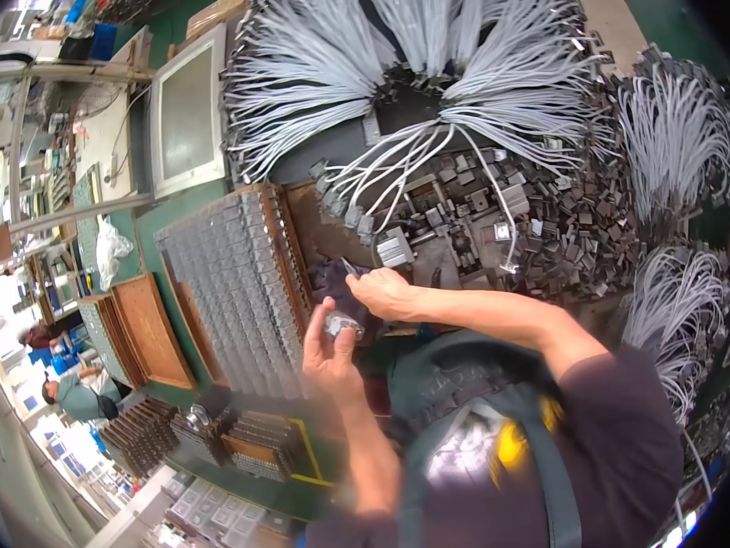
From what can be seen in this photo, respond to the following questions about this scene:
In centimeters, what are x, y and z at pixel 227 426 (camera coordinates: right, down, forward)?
(-110.9, 126.5, 186.8)

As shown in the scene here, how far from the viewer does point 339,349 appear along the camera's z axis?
33.3 cm

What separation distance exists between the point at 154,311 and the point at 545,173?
127.2cm

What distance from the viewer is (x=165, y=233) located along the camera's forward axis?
0.586 meters

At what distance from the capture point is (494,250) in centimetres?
49.5

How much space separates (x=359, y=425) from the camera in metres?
0.359

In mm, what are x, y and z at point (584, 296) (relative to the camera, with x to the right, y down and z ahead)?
(524, 55, 515)

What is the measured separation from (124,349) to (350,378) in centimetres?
132.7

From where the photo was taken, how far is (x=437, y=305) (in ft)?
1.282

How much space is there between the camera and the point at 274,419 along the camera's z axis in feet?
6.439

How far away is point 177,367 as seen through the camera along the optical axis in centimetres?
89.0

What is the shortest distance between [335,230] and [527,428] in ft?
1.789

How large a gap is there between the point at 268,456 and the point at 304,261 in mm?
1794

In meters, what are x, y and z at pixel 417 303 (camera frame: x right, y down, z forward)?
(0.077, 0.043, 0.406)

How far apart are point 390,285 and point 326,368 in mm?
168

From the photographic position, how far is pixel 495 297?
0.361 meters

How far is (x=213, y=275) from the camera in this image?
0.564 meters

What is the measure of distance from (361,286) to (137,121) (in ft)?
3.788
